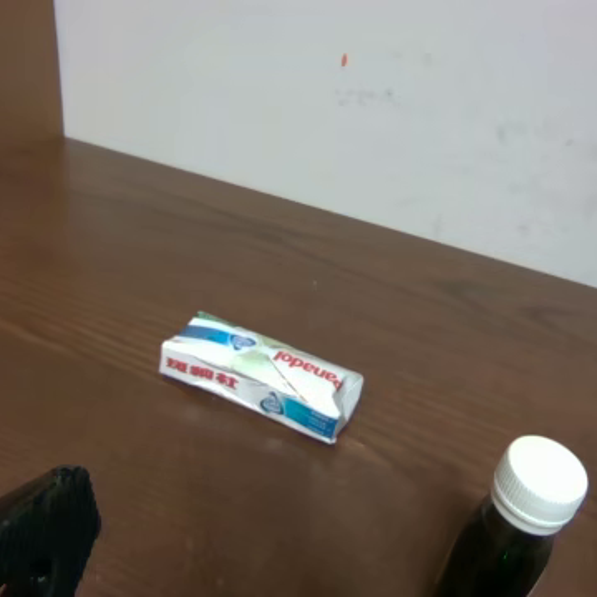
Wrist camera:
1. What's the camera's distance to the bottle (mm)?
190 millimetres
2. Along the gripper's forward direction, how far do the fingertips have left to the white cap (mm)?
67 millimetres
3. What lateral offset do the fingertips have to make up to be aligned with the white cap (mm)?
right by 69 millimetres
